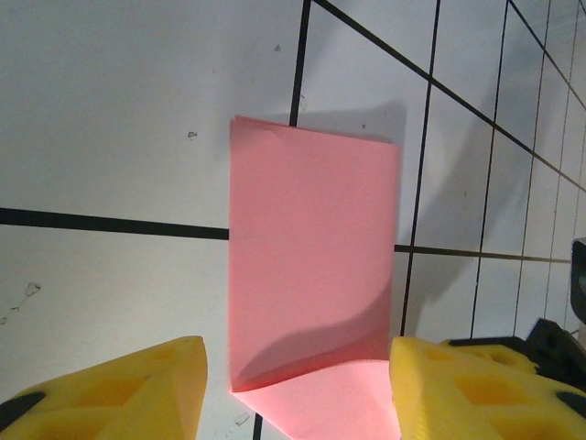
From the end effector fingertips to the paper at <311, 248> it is 7 cm.
